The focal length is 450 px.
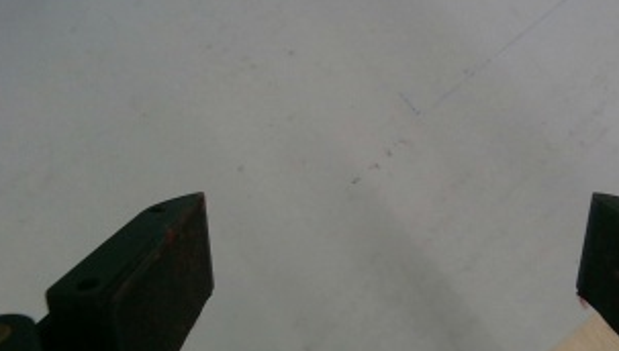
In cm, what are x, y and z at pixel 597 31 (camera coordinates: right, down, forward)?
(15.8, -7.9, 23.1)

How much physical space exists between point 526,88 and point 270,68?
0.464 feet

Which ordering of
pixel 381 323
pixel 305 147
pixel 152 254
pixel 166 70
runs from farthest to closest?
pixel 166 70
pixel 305 147
pixel 381 323
pixel 152 254

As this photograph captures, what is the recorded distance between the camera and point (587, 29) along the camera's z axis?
0.760 feet

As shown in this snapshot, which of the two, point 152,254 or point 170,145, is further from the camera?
point 170,145

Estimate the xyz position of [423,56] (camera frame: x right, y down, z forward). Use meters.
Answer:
(0.064, -0.066, 0.244)

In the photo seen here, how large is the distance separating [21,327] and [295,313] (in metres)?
0.175

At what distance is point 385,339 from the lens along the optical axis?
0.719 ft

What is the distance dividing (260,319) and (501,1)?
21.9 cm

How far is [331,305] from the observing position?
0.744ft

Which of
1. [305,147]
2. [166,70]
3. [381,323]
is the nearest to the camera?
[381,323]

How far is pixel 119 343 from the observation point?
0.065 meters

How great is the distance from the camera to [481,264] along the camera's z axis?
21.8cm

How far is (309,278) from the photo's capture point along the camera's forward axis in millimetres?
231

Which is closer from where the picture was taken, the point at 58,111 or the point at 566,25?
the point at 566,25

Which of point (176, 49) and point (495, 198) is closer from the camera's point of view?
point (495, 198)

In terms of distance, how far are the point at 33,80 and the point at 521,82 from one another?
28.1cm

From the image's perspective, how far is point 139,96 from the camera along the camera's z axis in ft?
0.875

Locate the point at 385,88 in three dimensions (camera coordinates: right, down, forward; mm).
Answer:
(42, -48, 244)

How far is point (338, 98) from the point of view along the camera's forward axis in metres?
0.247

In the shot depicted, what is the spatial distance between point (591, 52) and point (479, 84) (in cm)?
6.4

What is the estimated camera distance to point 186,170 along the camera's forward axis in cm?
25.3
